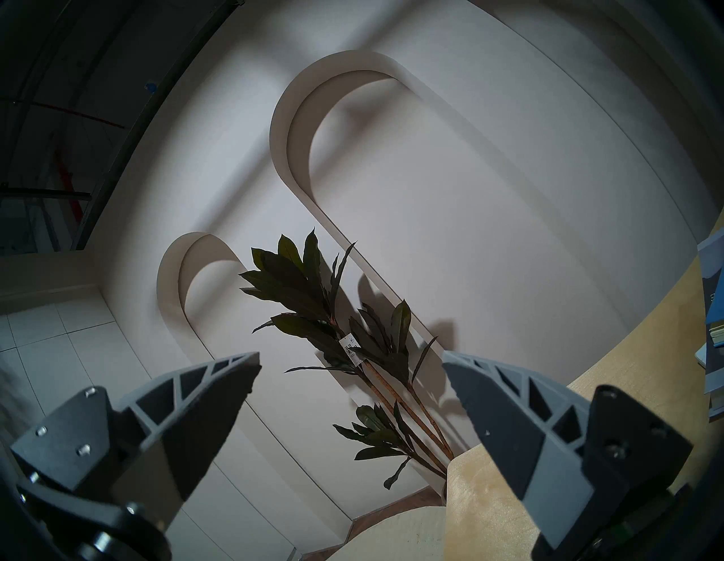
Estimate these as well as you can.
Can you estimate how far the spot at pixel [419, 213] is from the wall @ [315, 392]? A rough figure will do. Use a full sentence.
Between the wall @ [315, 392] and the spot at pixel [419, 213], the distance is 1.2 metres.
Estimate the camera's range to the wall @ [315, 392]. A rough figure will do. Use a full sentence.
The camera is separated from the wall @ [315, 392] by 1.7 metres.
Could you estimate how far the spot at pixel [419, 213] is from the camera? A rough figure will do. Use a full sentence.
The spot at pixel [419, 213] appears at a camera distance of 1.4 metres.
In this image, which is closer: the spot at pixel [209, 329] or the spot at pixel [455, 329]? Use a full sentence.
Looking at the spot at pixel [209, 329] and the spot at pixel [455, 329], what sits nearer the lens is the spot at pixel [455, 329].
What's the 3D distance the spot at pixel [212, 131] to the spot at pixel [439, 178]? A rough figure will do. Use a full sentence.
The segment joining the spot at pixel [212, 131] and the spot at pixel [439, 178] has a length of 1.3 metres.
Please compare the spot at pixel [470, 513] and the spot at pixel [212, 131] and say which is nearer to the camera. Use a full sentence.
Between the spot at pixel [470, 513] and the spot at pixel [212, 131], the one that comes first in depth is the spot at pixel [470, 513].
